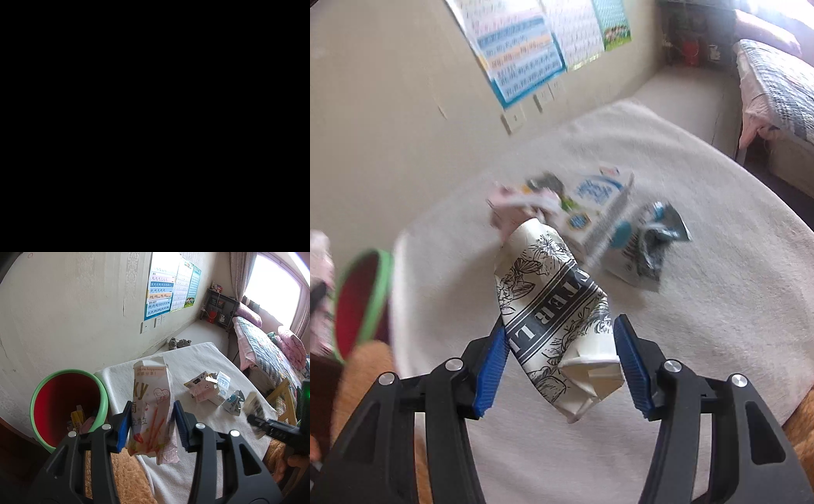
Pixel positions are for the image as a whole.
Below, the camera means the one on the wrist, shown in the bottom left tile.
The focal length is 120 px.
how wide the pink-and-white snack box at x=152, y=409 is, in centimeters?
It measures about 3.5 cm.
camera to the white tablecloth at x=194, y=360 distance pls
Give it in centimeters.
The depth is 44.5 cm.
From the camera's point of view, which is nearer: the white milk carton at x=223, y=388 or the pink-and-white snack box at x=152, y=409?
The pink-and-white snack box is closer.
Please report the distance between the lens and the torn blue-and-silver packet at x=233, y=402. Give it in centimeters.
Estimated at 29.7 cm.
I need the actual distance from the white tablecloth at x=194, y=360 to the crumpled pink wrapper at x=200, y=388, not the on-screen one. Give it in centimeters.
Approximately 17.6 cm.
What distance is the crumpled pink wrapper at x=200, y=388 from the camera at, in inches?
About 11.6 in from the camera.
